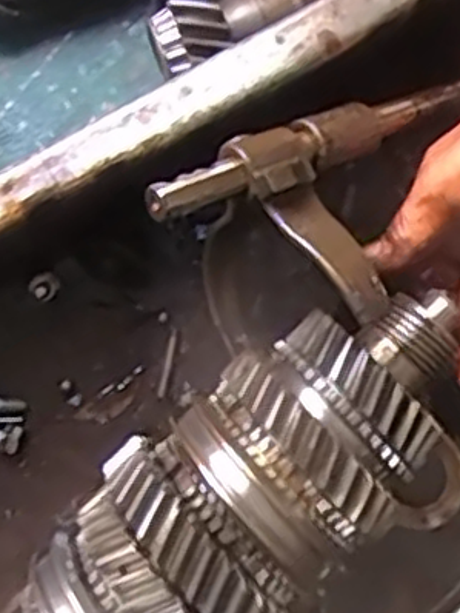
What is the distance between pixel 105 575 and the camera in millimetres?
374

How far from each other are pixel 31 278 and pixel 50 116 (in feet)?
0.31

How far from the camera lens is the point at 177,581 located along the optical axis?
364 millimetres

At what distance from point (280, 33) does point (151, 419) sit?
200 mm

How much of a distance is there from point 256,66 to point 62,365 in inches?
6.89

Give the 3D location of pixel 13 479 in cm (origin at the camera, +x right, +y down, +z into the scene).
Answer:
(-10.5, 8.2, 45.3)

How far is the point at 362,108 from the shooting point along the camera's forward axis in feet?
1.29

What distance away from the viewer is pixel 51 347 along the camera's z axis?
44.6 centimetres

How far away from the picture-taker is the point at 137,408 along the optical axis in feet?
1.51

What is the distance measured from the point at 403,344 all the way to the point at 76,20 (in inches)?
9.29

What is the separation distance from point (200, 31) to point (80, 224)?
10.8 cm

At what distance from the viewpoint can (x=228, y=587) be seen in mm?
367

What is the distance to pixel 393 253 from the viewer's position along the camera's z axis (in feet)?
1.34

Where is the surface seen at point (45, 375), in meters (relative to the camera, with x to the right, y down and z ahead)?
(-0.090, 0.032, 0.449)

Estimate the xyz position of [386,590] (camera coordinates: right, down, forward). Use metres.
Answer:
(0.073, 0.132, 0.463)

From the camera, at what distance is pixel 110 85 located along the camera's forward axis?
1.563ft

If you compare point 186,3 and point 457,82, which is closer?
point 186,3

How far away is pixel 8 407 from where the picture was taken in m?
0.45

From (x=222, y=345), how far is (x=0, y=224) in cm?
14.1
